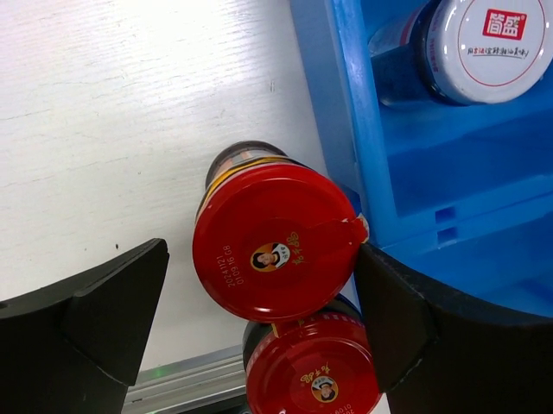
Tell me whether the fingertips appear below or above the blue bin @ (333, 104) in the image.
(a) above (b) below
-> (b) below
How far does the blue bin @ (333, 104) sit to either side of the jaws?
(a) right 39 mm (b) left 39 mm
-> (a) right 39 mm
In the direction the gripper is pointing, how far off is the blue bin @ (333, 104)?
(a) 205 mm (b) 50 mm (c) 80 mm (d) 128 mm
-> (c) 80 mm
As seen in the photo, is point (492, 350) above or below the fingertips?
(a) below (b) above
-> (a) below
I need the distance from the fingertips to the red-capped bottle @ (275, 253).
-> 20 mm
